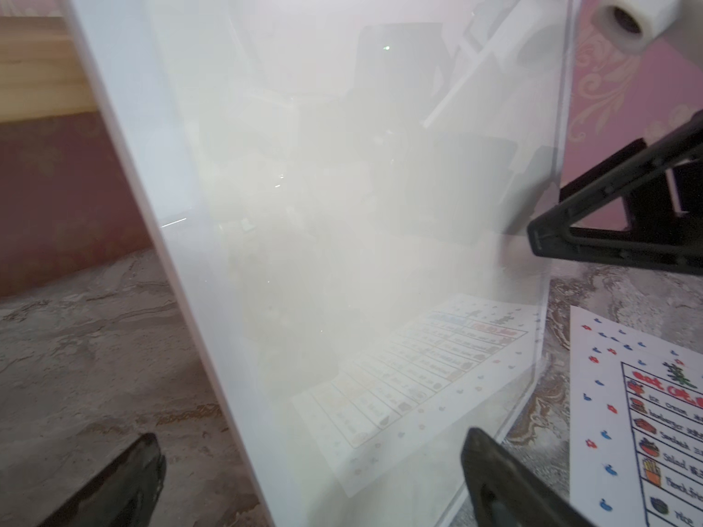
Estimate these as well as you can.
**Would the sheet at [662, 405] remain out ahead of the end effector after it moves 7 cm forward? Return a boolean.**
True

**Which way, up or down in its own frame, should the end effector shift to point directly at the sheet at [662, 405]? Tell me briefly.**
Move down.

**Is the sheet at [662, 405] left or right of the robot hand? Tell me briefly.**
It's right for the sheet at [662, 405].

